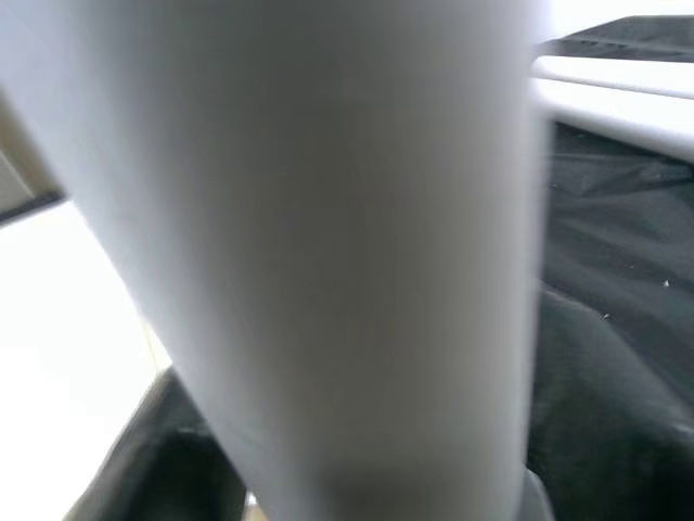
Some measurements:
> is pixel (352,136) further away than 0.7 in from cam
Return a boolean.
true
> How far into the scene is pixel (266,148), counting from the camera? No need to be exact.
2 in
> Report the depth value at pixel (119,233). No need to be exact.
2 in
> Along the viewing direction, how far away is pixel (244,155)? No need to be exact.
2 in
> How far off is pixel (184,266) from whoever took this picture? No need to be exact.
2 in
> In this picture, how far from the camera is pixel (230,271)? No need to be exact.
2 in
